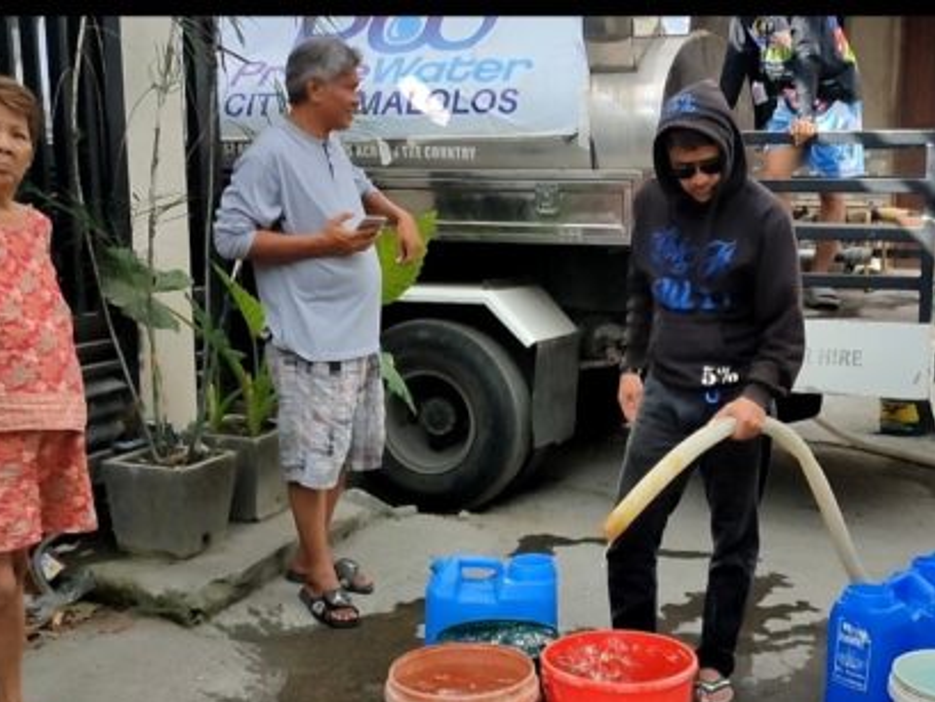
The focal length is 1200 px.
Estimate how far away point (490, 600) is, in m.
3.213
